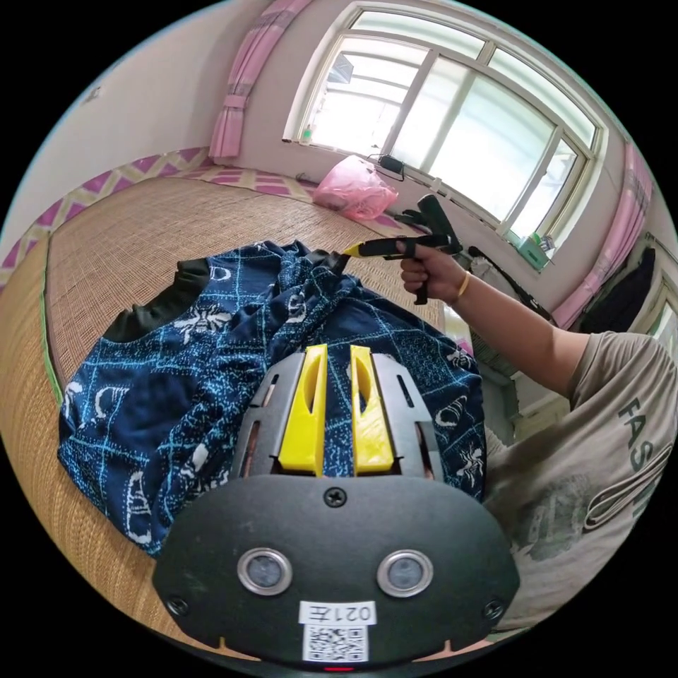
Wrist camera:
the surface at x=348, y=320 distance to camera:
44.1 cm.
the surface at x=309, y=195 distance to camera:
112.1 cm.
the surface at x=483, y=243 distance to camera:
145.3 cm.
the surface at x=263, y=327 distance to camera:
34.4 cm.
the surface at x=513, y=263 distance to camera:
141.4 cm.
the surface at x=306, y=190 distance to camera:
122.1 cm.
